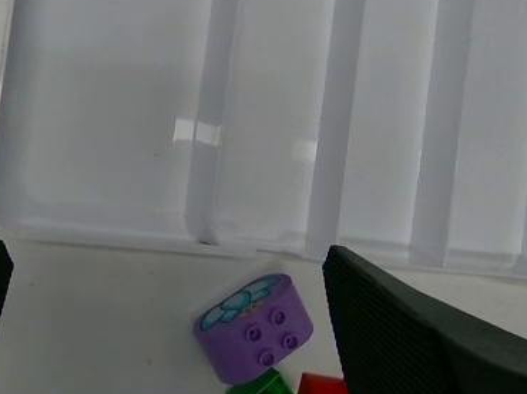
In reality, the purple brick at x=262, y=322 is 57mm wide.
